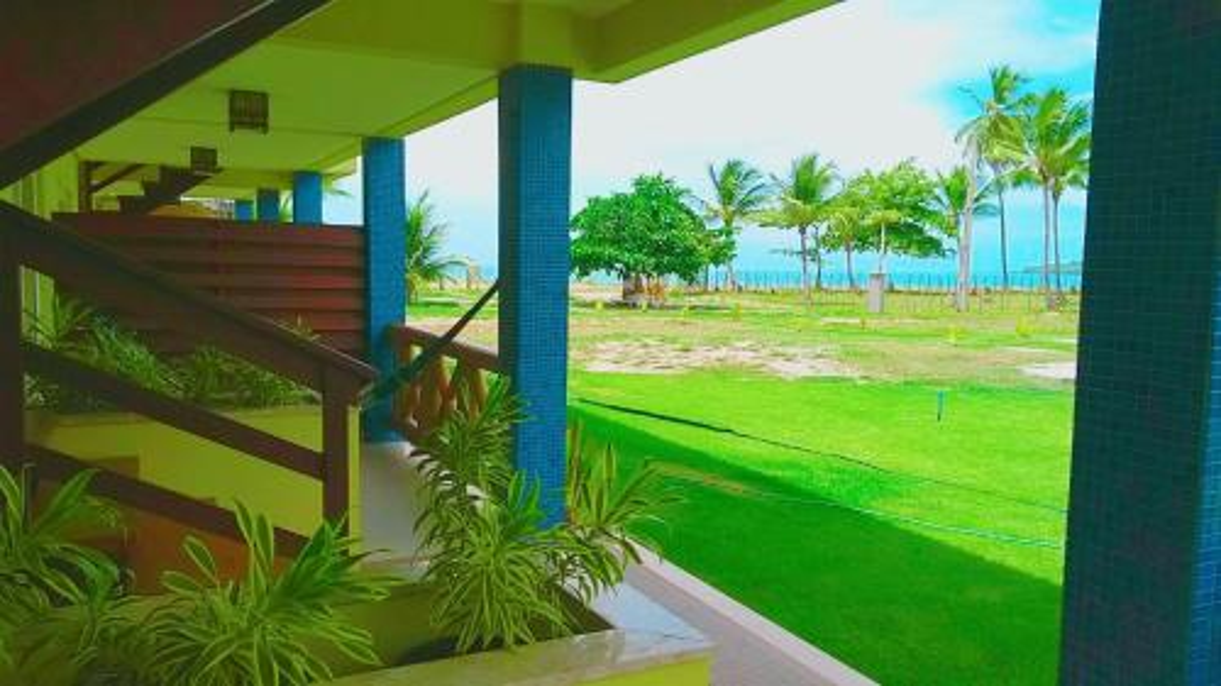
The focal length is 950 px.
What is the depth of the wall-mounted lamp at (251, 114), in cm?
486.3
